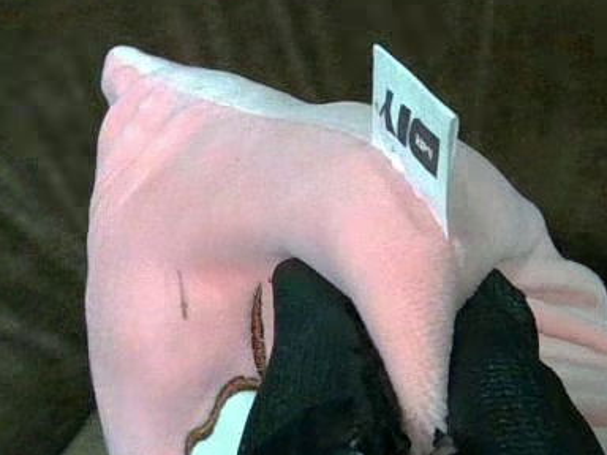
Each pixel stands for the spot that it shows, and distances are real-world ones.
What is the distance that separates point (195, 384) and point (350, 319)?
0.242ft

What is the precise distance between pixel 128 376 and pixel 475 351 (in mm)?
108

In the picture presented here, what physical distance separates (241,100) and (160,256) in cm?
4.2

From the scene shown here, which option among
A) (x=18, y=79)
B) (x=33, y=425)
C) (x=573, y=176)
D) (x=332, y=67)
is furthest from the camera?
(x=33, y=425)

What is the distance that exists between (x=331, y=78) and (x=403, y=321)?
343mm

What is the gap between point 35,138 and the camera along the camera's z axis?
48.8cm

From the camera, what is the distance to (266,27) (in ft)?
1.31

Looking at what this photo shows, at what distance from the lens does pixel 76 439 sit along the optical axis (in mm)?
623

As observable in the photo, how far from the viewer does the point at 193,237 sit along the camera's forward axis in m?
0.13

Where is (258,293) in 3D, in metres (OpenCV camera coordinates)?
(-0.008, 0.012, 0.115)

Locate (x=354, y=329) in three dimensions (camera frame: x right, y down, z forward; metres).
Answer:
(0.005, 0.011, 0.066)

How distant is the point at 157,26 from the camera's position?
0.43 meters

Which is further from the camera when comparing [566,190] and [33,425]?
[33,425]

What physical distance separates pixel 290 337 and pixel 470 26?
0.30 m

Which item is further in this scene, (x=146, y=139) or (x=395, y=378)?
(x=146, y=139)

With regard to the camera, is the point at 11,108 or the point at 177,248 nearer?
the point at 177,248

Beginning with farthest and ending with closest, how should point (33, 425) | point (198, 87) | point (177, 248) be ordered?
1. point (33, 425)
2. point (198, 87)
3. point (177, 248)

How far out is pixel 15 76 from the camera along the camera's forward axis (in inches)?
18.67

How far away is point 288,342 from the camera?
6.9 centimetres

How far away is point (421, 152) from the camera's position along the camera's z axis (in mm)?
72

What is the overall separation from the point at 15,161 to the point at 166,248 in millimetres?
406

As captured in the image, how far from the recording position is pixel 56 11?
45.2 centimetres

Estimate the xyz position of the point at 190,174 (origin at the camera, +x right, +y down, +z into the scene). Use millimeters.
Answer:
(-25, -12, 145)
